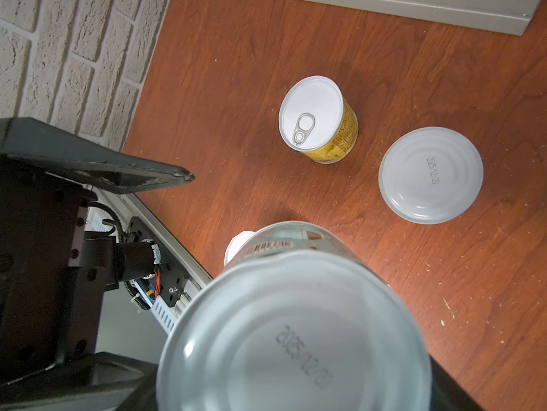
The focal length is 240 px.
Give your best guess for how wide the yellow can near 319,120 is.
About 0.092m, judging by the image.
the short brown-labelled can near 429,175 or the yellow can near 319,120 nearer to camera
The short brown-labelled can is closest.
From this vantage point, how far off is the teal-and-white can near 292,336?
It's roughly 0.065m from the lens.
